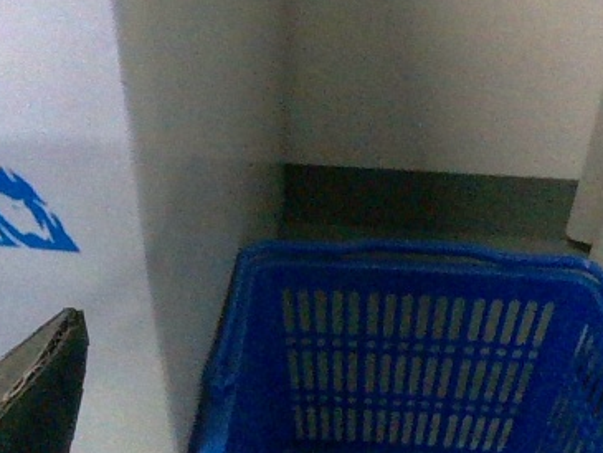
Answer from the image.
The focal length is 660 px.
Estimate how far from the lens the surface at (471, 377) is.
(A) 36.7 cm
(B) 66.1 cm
B
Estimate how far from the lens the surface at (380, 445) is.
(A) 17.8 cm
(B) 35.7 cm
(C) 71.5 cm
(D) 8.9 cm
C
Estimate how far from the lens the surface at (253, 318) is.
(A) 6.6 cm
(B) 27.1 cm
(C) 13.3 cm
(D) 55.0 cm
D
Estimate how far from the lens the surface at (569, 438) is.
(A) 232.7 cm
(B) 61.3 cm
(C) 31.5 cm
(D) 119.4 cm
B
